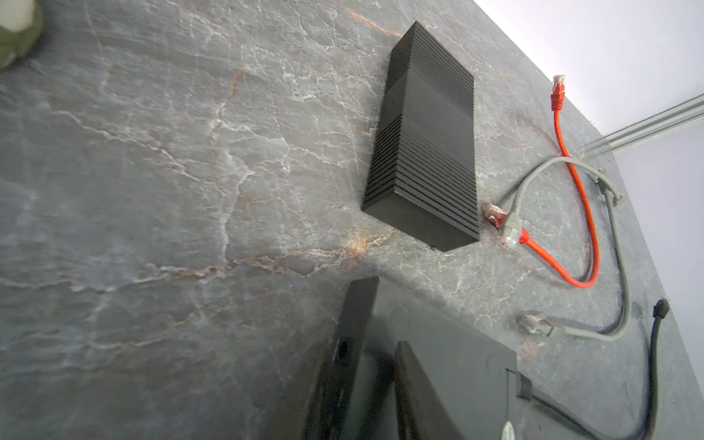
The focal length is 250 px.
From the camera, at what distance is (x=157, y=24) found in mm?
112

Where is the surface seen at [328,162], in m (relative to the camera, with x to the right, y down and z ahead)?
(-0.013, -0.029, 0.139)

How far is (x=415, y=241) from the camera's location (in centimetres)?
15.8

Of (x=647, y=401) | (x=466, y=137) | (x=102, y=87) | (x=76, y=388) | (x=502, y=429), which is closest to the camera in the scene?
(x=76, y=388)

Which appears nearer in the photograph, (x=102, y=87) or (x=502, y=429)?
(x=102, y=87)

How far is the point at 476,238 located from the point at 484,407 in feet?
0.25

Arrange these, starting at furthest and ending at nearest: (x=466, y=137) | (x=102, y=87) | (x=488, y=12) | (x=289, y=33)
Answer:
(x=488, y=12) → (x=466, y=137) → (x=289, y=33) → (x=102, y=87)

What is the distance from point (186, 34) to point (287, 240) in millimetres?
101

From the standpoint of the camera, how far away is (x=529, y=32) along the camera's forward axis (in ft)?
1.31

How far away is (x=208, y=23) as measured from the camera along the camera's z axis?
0.408 ft

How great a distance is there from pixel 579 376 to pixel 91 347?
32.2 cm

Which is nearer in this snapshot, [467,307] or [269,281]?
[269,281]

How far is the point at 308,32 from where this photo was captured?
0.519ft

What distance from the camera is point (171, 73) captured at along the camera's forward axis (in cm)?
10.9

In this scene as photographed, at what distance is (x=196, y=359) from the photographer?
0.09 meters

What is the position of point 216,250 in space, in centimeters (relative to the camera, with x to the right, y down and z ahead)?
(-5.3, 1.1, 10.0)

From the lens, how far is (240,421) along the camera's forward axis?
90mm

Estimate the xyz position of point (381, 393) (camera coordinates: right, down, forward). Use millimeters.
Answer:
(10, 56, 89)

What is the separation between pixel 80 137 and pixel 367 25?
7.42 inches

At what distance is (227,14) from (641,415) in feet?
1.60

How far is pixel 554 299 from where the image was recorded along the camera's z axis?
0.23 meters

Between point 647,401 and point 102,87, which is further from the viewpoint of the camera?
point 647,401

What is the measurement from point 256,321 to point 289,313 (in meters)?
0.01
